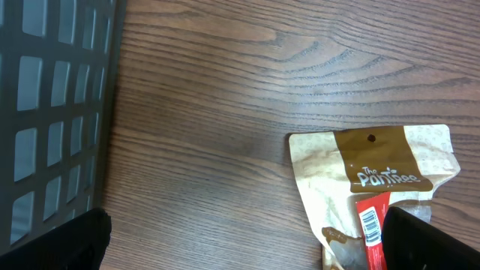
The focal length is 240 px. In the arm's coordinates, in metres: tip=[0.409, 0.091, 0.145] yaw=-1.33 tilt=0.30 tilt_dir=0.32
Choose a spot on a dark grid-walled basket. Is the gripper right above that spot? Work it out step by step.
Dark grid-walled basket: at (61, 34)
Spot straight below the gripper: (243, 145)
Gap right in the picture ≈ -0.103 m
Gap up in the picture ≈ 0.084 m
Picture right, in the arm's axes = (cos(yaw), sin(yaw)) = (cos(-1.33), sin(-1.33)) = (0.238, -0.971)
Picture up, in the arm's axes = (-sin(yaw), cos(yaw)) = (0.971, 0.238)
Move = gap right × picture right + gap up × picture up = -0.103 × (0.238, -0.971) + 0.084 × (0.971, 0.238) = (0.057, 0.120) m
Goal = tip + move = (0.409, 0.091) + (0.057, 0.120) = (0.466, 0.211) m
Length of the move = √(0.057² + 0.120²) = 0.133 m
Lined up (within 0.02 m)? 0.133 ≥ 0.02, so no
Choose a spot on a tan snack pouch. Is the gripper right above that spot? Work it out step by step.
Tan snack pouch: at (355, 163)
Spot straight below the gripper: (243, 145)
Gap right in the picture ≈ 0.104 m
Gap up in the picture ≈ -0.011 m
Picture right, in the arm's axes = (cos(yaw), sin(yaw)) = (cos(-1.33), sin(-1.33)) = (0.238, -0.971)
Picture up, in the arm's axes = (-sin(yaw), cos(yaw)) = (0.971, 0.238)
Move = gap right × picture right + gap up × picture up = 0.104 × (0.238, -0.971) + (-0.011) × (0.971, 0.238) = (0.014, -0.104) m
Goal = tip + move = (0.409, 0.091) + (0.014, -0.104) = (0.423, -0.013) m
Length of the move = √(0.014² + (-0.104)²) = 0.105 m
Lined up (within 0.02 m)? 0.105 ≥ 0.02, so no
